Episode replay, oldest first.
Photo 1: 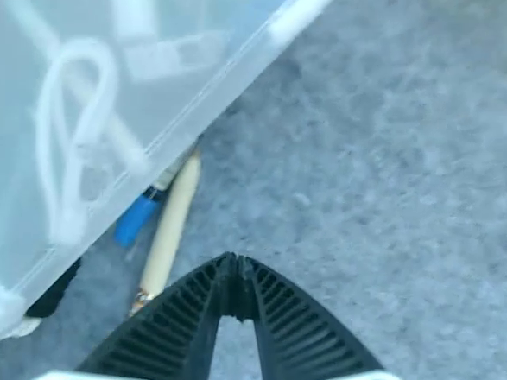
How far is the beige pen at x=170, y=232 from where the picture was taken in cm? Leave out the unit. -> 17.6
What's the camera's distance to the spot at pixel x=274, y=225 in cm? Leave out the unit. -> 18.3
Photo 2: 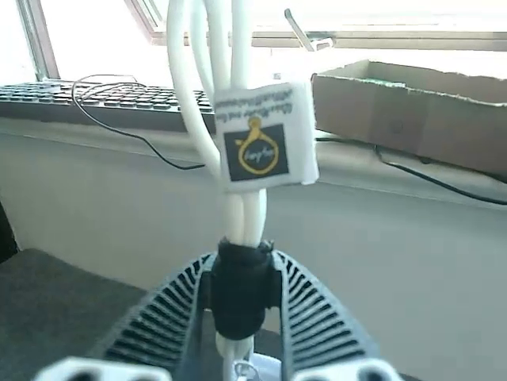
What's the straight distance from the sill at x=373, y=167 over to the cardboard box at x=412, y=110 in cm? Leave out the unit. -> 5.8
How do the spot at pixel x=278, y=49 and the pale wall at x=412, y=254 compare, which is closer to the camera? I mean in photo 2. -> pale wall at x=412, y=254
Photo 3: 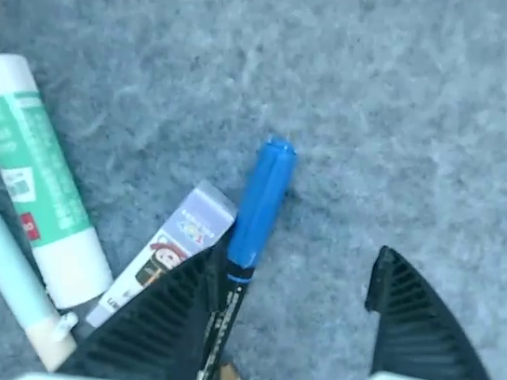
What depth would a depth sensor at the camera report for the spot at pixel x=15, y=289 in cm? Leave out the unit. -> 14.8
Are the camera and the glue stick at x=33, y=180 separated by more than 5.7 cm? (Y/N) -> Y.
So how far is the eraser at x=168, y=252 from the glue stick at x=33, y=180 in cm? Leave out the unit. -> 4.7
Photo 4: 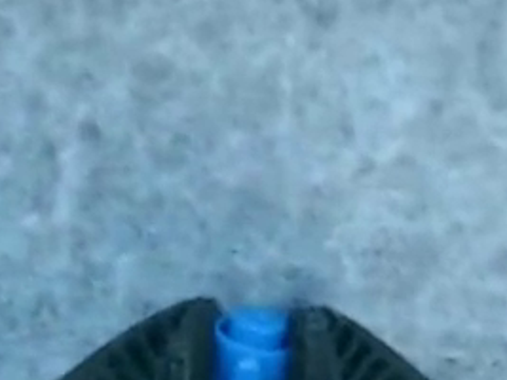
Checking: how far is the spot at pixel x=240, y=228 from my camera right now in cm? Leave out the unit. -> 11.6
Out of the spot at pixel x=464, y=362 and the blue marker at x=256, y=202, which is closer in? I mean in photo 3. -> spot at pixel x=464, y=362
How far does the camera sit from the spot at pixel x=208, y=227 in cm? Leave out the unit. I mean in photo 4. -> 11.7
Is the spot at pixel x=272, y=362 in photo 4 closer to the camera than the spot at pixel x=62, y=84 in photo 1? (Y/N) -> Y.
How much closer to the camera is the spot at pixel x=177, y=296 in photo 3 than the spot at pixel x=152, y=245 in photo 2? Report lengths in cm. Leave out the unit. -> 43.1
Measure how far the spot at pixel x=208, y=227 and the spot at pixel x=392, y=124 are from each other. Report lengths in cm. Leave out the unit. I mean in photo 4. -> 2.9
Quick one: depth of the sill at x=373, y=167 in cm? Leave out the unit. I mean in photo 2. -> 32.3
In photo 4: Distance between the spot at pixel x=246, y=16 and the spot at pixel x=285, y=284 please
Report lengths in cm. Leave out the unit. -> 3.6
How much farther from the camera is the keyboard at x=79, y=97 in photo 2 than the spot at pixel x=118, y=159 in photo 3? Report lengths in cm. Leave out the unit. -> 33.6
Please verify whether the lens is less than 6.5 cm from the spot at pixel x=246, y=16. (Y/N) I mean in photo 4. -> N.
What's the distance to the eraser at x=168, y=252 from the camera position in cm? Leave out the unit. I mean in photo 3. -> 13.1
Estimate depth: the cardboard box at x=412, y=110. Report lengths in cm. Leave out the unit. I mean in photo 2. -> 30.9
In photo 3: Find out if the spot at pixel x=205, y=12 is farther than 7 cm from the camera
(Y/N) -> Y.
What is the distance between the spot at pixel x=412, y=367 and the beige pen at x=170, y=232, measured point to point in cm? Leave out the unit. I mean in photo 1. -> 12.9
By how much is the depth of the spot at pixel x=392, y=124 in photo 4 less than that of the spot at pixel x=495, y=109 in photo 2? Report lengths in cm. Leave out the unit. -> 16.4
